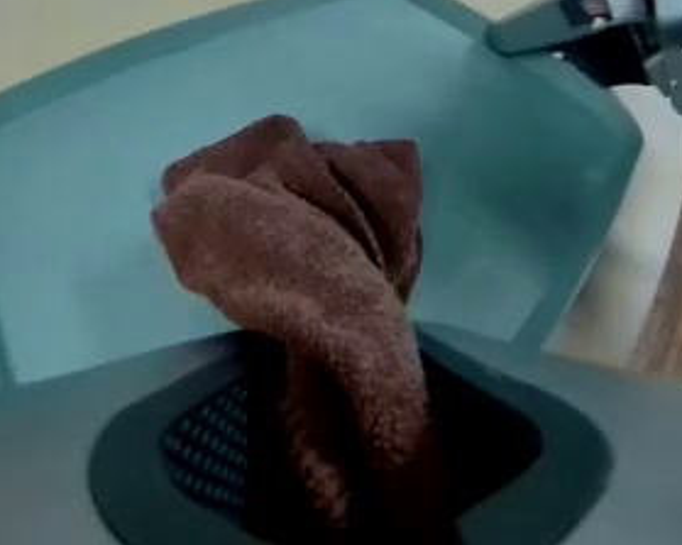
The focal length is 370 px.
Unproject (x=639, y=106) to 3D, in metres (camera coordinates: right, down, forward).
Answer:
(0.238, -0.113, 0.221)

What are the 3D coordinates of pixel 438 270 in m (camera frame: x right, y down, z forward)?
(0.038, 0.000, 0.145)

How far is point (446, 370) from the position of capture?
0.279ft

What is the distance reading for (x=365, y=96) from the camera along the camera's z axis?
0.182 m

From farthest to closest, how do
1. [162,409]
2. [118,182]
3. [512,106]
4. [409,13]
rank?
[409,13] > [512,106] > [118,182] > [162,409]

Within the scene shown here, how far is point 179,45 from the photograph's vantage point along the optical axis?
18.1 centimetres

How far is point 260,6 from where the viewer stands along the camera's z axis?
0.644ft

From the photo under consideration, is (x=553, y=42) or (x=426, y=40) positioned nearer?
(x=553, y=42)

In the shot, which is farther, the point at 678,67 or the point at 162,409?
the point at 678,67

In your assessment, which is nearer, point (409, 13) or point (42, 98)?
point (42, 98)

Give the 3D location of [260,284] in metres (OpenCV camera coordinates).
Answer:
(-0.022, 0.004, 0.102)

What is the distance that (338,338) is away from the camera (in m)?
0.089

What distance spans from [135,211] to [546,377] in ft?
0.482

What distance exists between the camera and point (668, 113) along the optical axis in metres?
0.224

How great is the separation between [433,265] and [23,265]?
16.1 cm

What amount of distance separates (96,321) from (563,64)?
0.979ft

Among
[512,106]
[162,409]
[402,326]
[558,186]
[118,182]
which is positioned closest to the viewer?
[162,409]

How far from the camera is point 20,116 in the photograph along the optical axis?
14.7 centimetres

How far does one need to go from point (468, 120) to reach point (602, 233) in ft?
0.297

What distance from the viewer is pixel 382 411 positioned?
86 millimetres

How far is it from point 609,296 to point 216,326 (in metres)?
0.164

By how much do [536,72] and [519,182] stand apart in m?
0.115

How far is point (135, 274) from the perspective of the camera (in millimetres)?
129
